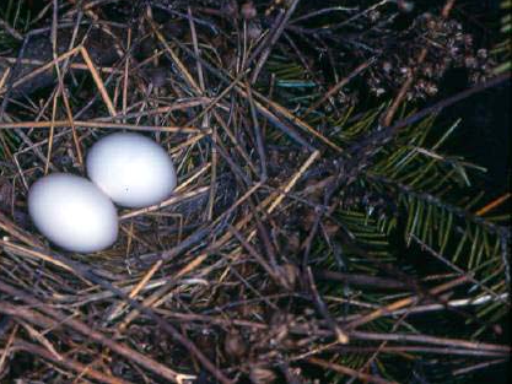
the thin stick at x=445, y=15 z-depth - 27.5 cm.
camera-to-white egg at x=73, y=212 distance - 30.4 cm.
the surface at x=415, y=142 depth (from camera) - 28.7 cm.
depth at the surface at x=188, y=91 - 32.8 cm.
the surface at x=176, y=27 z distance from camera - 31.7 cm.
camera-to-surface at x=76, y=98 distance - 34.1 cm.
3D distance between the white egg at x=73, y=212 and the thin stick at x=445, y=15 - 11.2 cm.
